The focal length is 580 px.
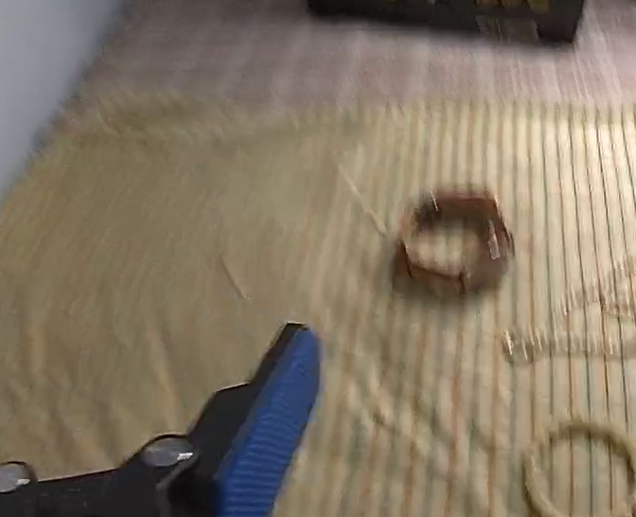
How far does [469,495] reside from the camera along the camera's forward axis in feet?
0.805

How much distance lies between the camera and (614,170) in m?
0.331

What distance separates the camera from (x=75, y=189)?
0.382m

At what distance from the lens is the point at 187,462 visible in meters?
0.080

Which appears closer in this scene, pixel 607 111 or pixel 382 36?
pixel 607 111

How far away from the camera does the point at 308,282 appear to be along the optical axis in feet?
1.053

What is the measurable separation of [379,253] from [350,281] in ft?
0.079

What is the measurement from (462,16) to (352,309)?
25.2 centimetres

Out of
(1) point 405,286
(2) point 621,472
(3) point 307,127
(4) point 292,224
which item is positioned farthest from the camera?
(3) point 307,127

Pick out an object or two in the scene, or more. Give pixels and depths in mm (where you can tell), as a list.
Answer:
- yellow striped cloth (144,310): 326 mm
- brown bangle (453,243)
- beige bead bracelet (581,490)

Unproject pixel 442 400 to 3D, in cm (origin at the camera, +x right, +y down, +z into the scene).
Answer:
(5.8, 6.9, 27.3)

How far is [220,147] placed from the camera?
0.388 meters

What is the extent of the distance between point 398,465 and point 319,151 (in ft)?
0.666

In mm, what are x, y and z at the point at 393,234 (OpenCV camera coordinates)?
(43, -14, 331)

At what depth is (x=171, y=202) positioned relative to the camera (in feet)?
1.201

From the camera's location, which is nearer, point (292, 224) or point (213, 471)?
point (213, 471)

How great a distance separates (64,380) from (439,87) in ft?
1.034

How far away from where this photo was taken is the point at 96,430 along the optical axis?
11.43 inches
